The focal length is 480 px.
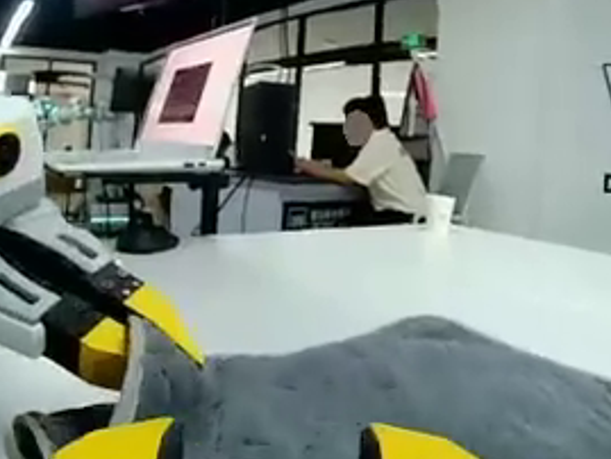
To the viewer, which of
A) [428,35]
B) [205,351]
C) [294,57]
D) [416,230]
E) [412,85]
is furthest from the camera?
[294,57]

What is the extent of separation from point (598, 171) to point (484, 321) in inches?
96.65

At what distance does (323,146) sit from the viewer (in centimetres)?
415.1

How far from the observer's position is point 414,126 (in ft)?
9.619

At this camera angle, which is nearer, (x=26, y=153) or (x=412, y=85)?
(x=26, y=153)

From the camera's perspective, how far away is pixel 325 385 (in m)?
0.290

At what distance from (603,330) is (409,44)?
368.0cm

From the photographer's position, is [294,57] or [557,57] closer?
[557,57]

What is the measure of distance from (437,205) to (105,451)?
1092mm

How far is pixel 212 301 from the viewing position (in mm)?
486

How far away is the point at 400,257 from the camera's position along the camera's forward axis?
79.8 centimetres

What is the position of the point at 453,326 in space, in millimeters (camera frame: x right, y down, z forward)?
(126, 82, 391)

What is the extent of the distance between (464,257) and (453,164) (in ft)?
6.424

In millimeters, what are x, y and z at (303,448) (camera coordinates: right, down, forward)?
(1, 107, 218)

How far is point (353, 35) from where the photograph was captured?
4.288m

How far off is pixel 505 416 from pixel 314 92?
185.65 inches

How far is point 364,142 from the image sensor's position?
8.343ft

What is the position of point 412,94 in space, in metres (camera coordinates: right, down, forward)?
(0.685, -0.841, 2.903)

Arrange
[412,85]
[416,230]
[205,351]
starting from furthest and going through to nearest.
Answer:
[412,85] → [416,230] → [205,351]

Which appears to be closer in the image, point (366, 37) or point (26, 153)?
point (26, 153)

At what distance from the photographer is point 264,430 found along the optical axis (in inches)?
9.08

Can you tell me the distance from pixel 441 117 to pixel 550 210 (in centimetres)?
90.4

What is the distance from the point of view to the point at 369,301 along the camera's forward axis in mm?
535
